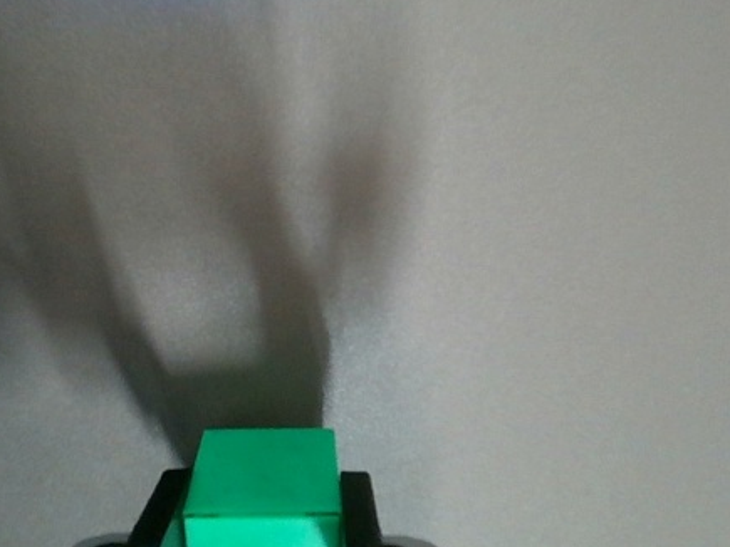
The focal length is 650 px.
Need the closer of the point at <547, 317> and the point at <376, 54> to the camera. point at <376, 54>
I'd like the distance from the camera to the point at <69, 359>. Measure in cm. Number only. 15.9
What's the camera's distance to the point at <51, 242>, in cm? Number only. 14.6
